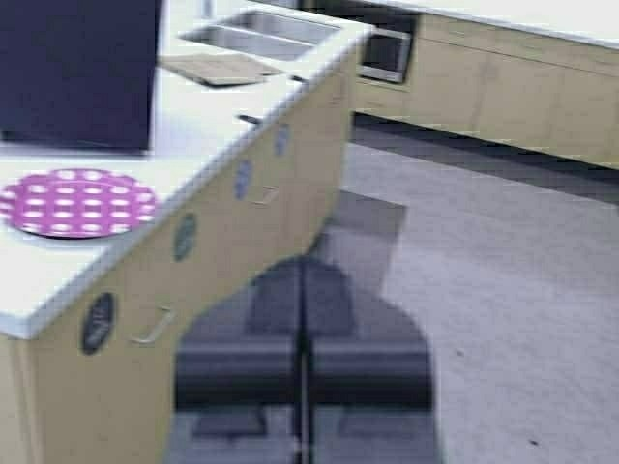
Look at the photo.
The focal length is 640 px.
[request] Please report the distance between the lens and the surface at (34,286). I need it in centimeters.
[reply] roughly 74.9 cm
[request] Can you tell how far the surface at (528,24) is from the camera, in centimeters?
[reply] roughly 344.5 cm
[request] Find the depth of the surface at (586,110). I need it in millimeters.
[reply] roughly 3561 mm
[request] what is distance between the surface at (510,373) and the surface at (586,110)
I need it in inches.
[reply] roughly 81.4 in
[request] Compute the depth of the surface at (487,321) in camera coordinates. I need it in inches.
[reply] roughly 92.3 in
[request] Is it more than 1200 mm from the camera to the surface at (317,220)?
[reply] yes
